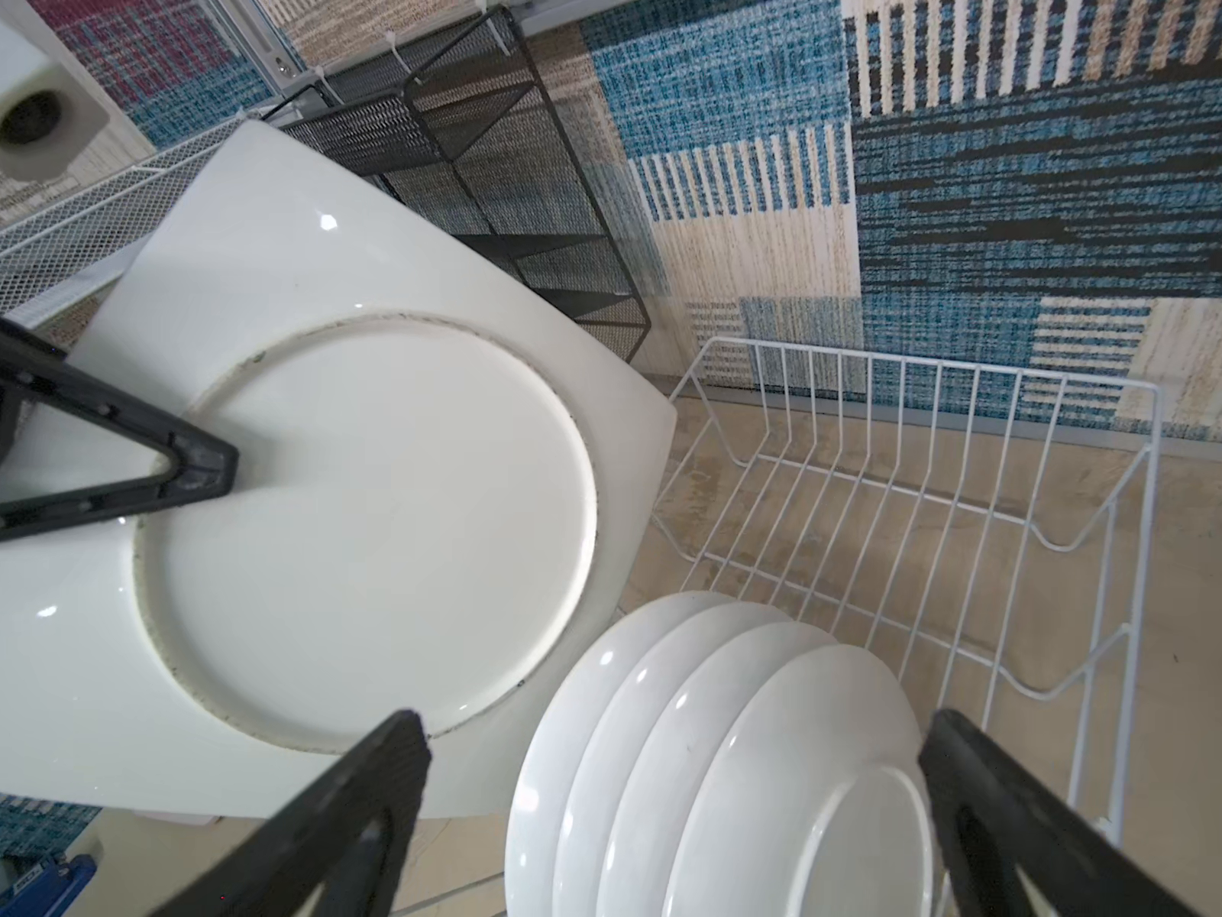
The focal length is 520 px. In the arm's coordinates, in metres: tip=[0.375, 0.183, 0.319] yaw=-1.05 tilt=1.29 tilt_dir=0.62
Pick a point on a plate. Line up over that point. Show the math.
Plate: pixel (589, 685)
Where the gripper would land: (790, 885)
Offset right in the image: about -0.076 m
Offset up in the image: about 0.068 m
Image right, in the arm's axes = (cos(yaw), sin(yaw)) = (cos(-1.05), sin(-1.05)) = (0.498, -0.867)
Image up, in the arm's axes = (-sin(yaw), cos(yaw)) = (0.867, 0.498)
Move = offset right * image right + offset up * image up = -0.076 * (0.498, -0.867) + 0.068 * (0.867, 0.498) = (0.021, 0.100) m
Goal = tip + move = (0.375, 0.183) + (0.021, 0.100) = (0.396, 0.283) m
Length of the move = sqrt(0.021^2 + 0.100^2) = 0.102 m
Lined up before the move (within 0.02 m)? 0.102 >= 0.02, so no
